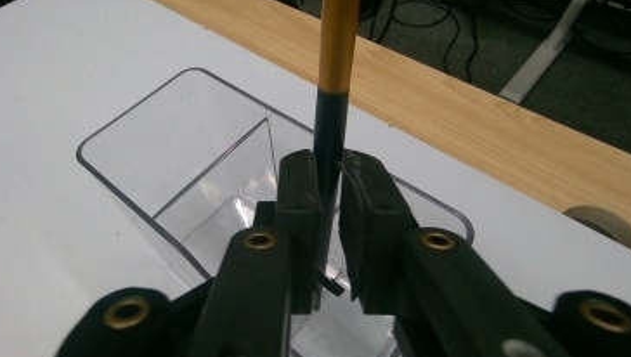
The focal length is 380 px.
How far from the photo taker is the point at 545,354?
0.047m

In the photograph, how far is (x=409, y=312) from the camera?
0.070m

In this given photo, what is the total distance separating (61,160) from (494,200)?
29.4 centimetres

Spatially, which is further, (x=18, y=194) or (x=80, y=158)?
(x=18, y=194)

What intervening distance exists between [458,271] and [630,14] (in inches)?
78.45

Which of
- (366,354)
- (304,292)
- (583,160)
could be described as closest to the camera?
(304,292)

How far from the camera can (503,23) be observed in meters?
1.530

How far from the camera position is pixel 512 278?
0.210m

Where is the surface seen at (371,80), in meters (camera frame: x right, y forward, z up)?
(0.049, 0.334, 0.086)

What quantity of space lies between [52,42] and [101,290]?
263mm

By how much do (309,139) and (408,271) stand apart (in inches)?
3.12

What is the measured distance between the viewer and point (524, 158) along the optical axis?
0.284 m

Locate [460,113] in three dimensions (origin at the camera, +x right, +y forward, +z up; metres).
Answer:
(0.117, 0.310, 0.053)

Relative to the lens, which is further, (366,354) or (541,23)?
(541,23)

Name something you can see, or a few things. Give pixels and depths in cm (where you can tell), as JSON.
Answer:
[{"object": "organizer", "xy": [139, 175], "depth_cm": 15.1}, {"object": "pencil-like stick", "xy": [333, 63]}]

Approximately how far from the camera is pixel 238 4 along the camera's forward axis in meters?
0.405

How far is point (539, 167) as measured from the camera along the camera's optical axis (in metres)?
0.279

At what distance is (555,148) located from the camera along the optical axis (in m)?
0.289
